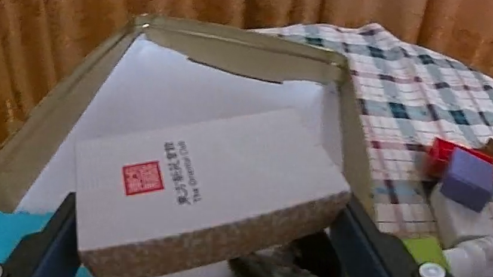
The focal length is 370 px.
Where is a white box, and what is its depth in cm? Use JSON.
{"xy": [169, 199], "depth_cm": 9.5}
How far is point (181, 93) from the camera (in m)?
0.300
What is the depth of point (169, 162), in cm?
10.4
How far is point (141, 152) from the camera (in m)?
0.107
